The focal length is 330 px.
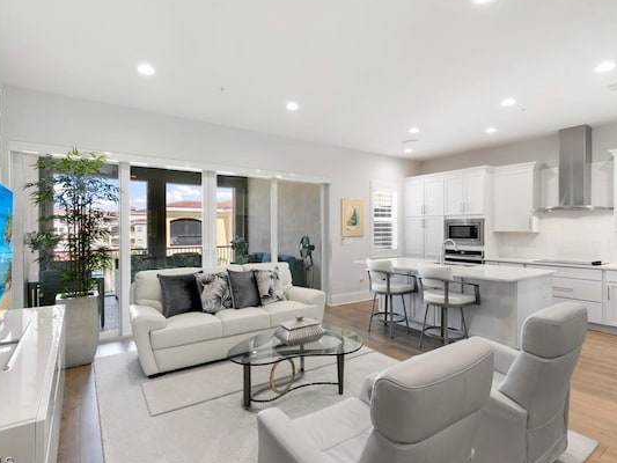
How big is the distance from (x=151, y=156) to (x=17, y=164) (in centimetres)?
134

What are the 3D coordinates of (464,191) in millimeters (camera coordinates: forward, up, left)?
(6021, 715, -2791)

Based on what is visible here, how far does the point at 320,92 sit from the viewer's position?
3.68 meters

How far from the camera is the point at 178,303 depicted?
3478 mm

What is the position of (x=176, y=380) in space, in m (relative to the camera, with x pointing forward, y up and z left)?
(3.01, -1.34, 1.19)

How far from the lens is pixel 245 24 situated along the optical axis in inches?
96.3

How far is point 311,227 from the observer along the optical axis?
615cm

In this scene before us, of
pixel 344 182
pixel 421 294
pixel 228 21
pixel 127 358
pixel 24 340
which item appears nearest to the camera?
pixel 24 340

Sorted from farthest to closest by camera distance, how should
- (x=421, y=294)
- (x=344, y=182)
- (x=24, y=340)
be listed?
(x=344, y=182) → (x=421, y=294) → (x=24, y=340)

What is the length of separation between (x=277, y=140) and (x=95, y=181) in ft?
9.01

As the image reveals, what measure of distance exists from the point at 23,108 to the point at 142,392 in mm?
3219

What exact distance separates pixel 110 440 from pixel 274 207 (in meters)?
3.87

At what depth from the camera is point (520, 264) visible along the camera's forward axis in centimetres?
533

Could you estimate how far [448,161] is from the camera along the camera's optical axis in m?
7.00

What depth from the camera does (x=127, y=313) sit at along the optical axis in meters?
4.23

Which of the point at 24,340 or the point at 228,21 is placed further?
the point at 228,21

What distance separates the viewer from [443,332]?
3.74 m

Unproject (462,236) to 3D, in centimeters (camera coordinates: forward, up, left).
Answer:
(606, -9, -276)

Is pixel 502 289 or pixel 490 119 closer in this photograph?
pixel 502 289

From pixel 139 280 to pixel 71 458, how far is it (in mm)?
1788

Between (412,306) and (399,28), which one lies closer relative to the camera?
(399,28)

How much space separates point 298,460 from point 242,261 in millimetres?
4184

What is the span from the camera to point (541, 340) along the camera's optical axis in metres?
1.52
